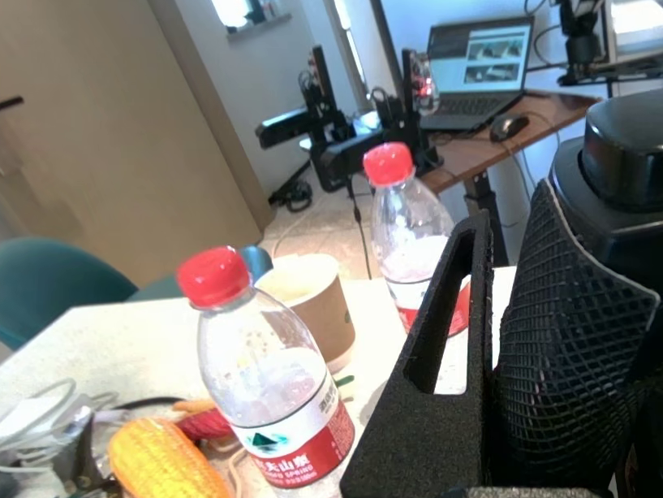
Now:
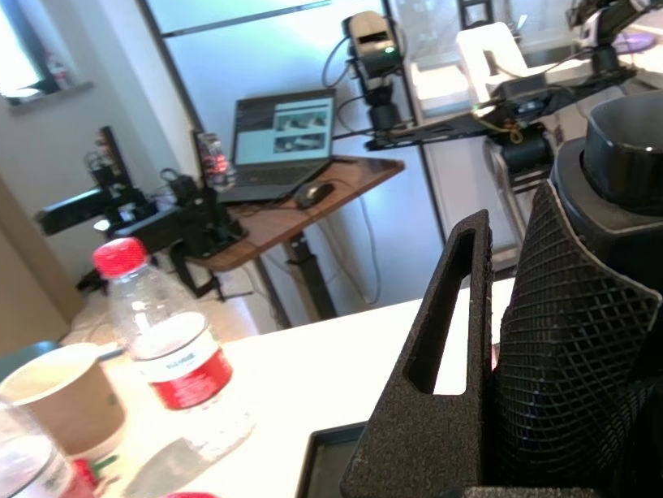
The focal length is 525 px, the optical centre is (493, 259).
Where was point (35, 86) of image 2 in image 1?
[247, 16]
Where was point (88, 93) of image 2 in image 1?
[287, 24]
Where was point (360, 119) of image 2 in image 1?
[557, 50]
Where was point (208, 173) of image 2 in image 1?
[415, 95]
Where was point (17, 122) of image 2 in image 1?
[232, 48]
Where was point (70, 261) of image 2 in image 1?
[264, 177]
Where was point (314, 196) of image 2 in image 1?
[509, 128]
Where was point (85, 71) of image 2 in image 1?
[285, 3]
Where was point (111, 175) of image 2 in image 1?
[319, 95]
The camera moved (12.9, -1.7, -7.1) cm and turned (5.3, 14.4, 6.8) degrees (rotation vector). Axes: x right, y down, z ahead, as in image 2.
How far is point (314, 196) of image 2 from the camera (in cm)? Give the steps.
Same point in image 1: (509, 128)
Lens distortion: small
With the camera's turn undone = (509, 128) rotated by (-5.3, -14.4, -6.8) degrees = (363, 183)
Disparity in x = 363 − 314 = 49 px
Pixels from centre = 363 − 493 = -130 px
Depth = (focal length × move right − pixels from centre × move ahead) / disparity = (525 × 12.9 − (-130) × (-7.1)) / 49 = (6772.5 − 923) / 49 = 5849.5 / 49 = 119.4 cm
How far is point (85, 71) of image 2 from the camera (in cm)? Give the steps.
Same point in image 1: (285, 3)
Lens distortion: small
With the camera's turn undone = (285, 3) rotated by (-5.3, -14.4, -6.8) degrees = (93, 64)
Disparity in x = 93 − 85 = 8 px, too small to triangulate
Estimated depth ≈ 333.1 cm
